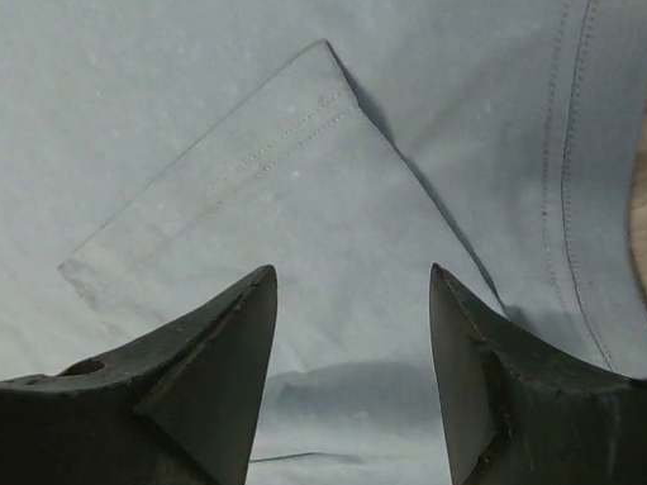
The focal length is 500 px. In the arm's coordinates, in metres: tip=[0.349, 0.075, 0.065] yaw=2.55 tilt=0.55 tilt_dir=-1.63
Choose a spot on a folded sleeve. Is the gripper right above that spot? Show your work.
Folded sleeve: at (257, 176)
Where the gripper would land: (397, 213)
Gap right in the picture ≈ -0.060 m
Gap up in the picture ≈ 0.009 m
Picture right, in the arm's axes = (cos(yaw), sin(yaw)) = (cos(2.55), sin(2.55)) = (-0.830, 0.558)
Picture up, in the arm's axes = (-sin(yaw), cos(yaw)) = (-0.558, -0.830)
Move = gap right × picture right + gap up × picture up = -0.060 × (-0.830, 0.558) + 0.009 × (-0.558, -0.830) = (0.045, -0.041) m
New position = tip + move = (0.349, 0.075) + (0.045, -0.041) = (0.394, 0.034) m
Distance to move = √(0.045² + (-0.041)²) = 0.061 m
Lined up (within 0.02 m)? 0.061 ≥ 0.02, so no
